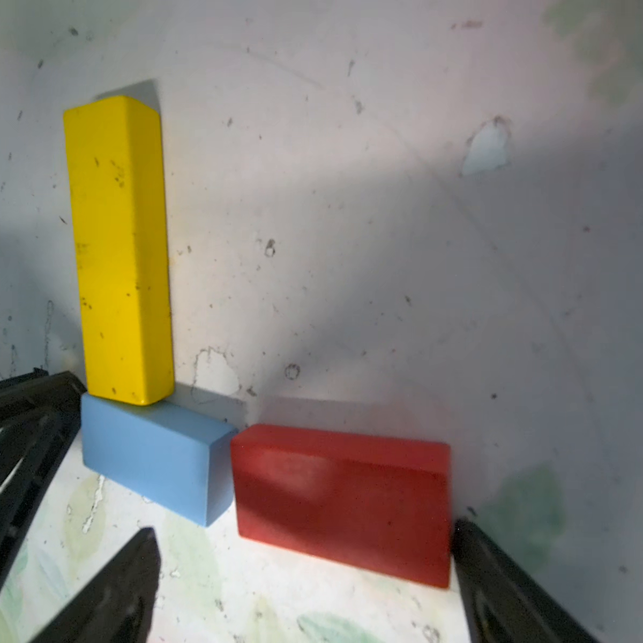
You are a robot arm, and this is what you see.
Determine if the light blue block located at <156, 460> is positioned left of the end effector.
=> yep
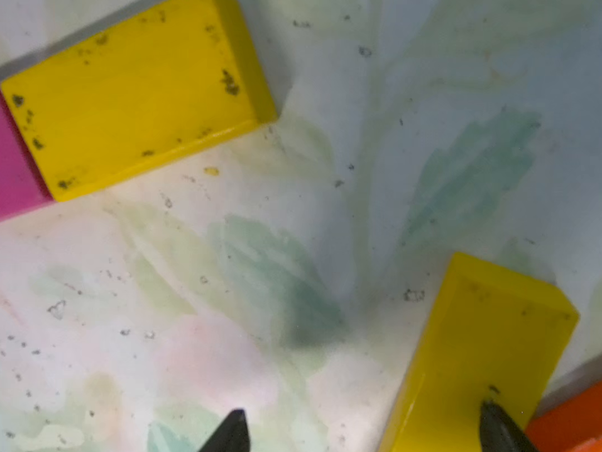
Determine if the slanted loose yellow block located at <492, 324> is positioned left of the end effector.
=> nope
